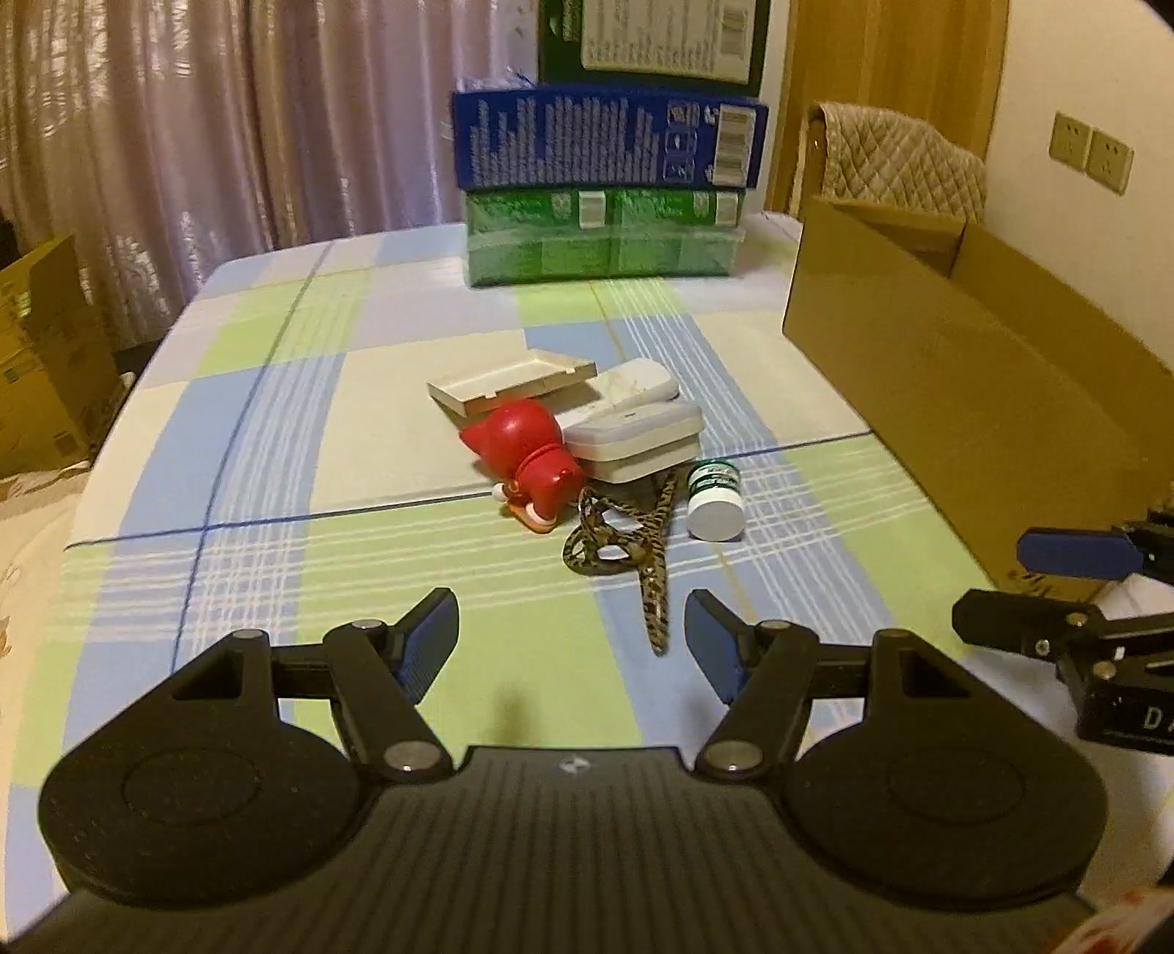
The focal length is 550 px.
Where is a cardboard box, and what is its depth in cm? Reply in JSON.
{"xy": [1017, 402], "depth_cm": 21.9}
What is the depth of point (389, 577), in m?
0.260
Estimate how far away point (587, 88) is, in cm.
36.9
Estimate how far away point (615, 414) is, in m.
0.319
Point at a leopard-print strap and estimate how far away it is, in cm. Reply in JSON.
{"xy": [642, 544], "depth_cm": 27.0}
